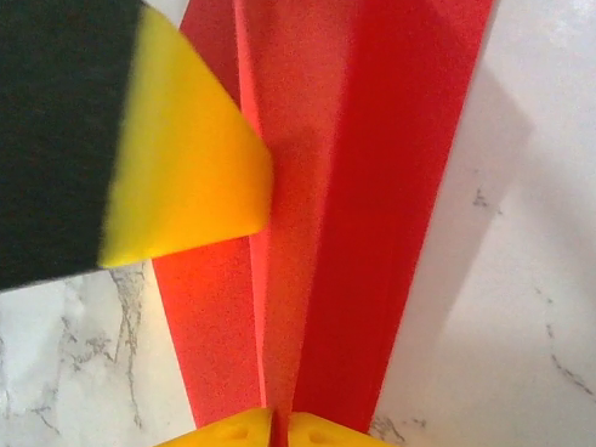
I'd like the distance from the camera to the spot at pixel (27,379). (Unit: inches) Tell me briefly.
6.1 inches from the camera.
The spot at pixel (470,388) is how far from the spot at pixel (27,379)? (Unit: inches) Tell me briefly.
Looks like 5.7 inches.
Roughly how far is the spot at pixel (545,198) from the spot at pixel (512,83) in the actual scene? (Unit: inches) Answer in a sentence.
They're about 0.9 inches apart.
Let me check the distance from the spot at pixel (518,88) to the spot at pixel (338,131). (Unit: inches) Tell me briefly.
About 1.3 inches.
